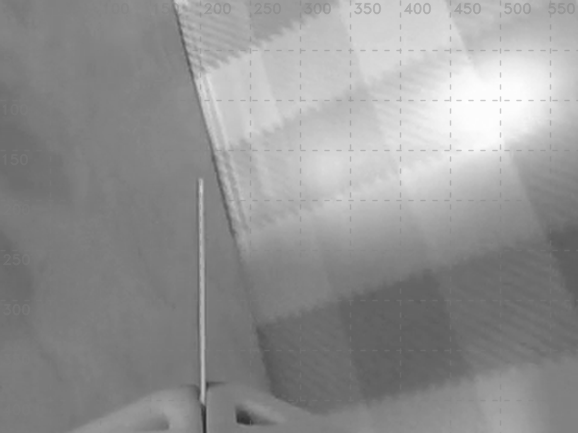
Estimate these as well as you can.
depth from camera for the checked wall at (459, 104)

I'd say 22.9 inches.

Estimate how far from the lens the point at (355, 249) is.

Close to 23.7 inches.

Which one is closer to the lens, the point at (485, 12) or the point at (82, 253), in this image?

That's the point at (82, 253).

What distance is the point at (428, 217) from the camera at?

I'd estimate 22.9 inches.

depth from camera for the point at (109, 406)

Depth: 16.3 inches.

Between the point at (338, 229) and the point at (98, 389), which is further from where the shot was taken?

The point at (338, 229) is deeper.

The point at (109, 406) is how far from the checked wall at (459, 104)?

Just about 14.6 inches.

